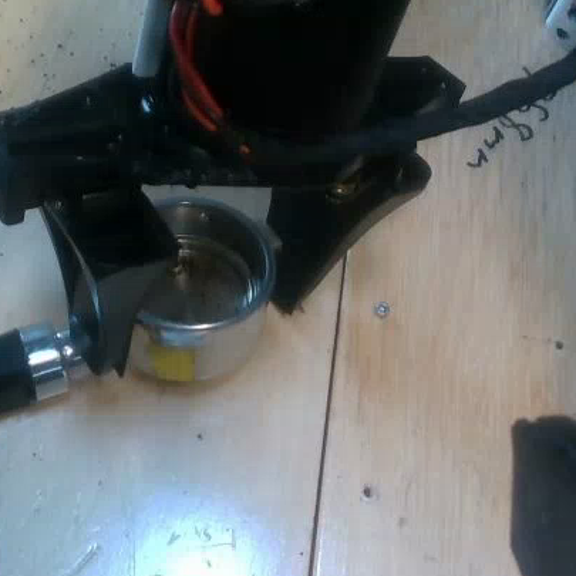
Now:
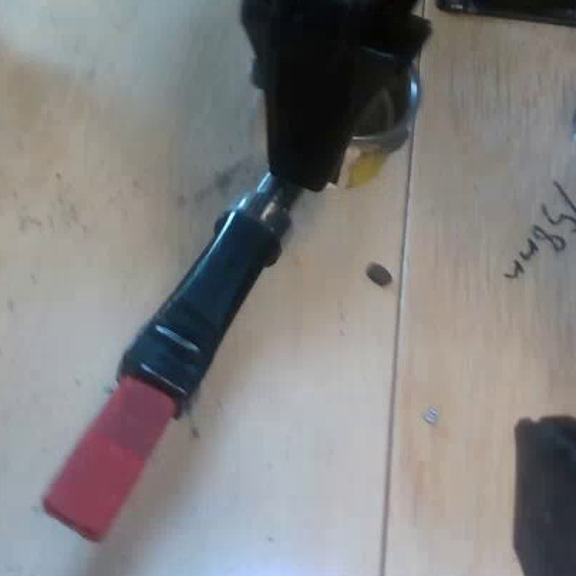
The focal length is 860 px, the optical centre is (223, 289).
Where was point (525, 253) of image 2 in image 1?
[490, 142]
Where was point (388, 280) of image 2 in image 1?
hidden
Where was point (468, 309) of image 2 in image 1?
[426, 198]
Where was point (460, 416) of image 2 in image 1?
[412, 310]
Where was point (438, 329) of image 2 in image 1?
[393, 218]
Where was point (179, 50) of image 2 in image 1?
out of view
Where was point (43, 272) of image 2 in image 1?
out of view
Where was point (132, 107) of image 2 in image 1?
out of view
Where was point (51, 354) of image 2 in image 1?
out of view
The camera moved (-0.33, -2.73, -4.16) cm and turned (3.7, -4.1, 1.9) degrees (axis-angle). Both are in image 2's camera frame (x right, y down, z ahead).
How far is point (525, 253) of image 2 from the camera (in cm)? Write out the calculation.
In image 1: (490, 142)
Lens distortion: small
With the camera's turn undone = (490, 142) rotated by (-3.7, 4.1, -1.9) degrees = (552, 186)
Disparity in y = 186 − 253 = -67 px
Pixels from centre = 186 − 289 = -103 px
Depth = (focal length × move down − pixels from centre × move ahead) / disparity = (860 × (-2.73) − (-103) × (-4.16)) / (-67) = (-2347.8 − 428.48) / (-67) = -2776.28 / (-67) = 41.4 cm
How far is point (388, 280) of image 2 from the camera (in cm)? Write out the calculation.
In image 1: hidden, so can't triangulate
Estimated depth ≈ 40.0 cm
